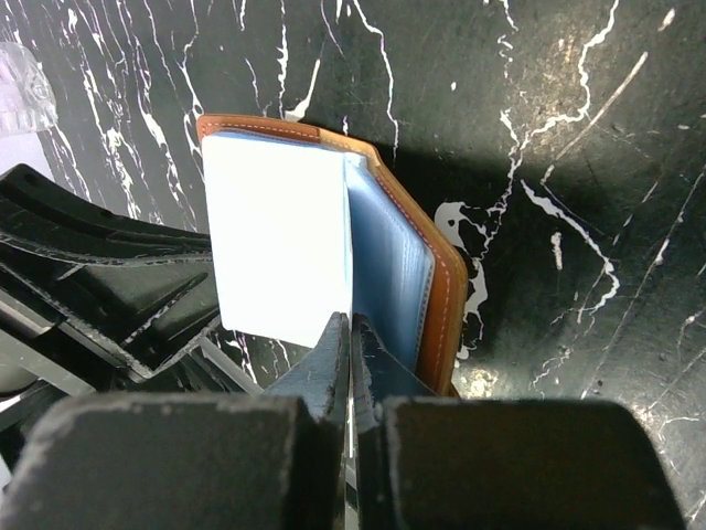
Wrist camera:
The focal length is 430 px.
(1) Depth to the spot at pixel x=61, y=171, please.
Solution: About 0.481m.
(2) Which one is less deep in the scene, the spot at pixel x=482, y=487 or the spot at pixel x=349, y=154?
Solution: The spot at pixel x=482, y=487.
(3) Tell me how far into the scene the spot at pixel x=500, y=181 sits, measured from the camera.
Solution: About 0.124m.
(4) How far does the camera sit from the spot at pixel x=271, y=281?
Solution: About 0.176m.
